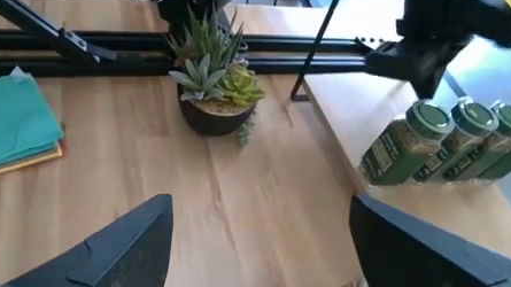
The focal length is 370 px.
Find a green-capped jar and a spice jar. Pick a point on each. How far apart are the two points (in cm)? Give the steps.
Green-capped jar: at (403, 146), depth ≈ 38.6 cm
Spice jar: at (475, 119), depth ≈ 37.4 cm
Offset in the image plane ≈ 7.4 cm
Depth offset = 38.6 − 37.4 = 1.2 cm
Straight-line distance = √(offset in the image plane² + depth offset²) = √(7.4² + 1.2²) = 7.5 cm
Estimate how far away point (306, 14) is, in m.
0.722
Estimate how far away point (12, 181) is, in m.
0.389
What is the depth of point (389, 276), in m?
0.084
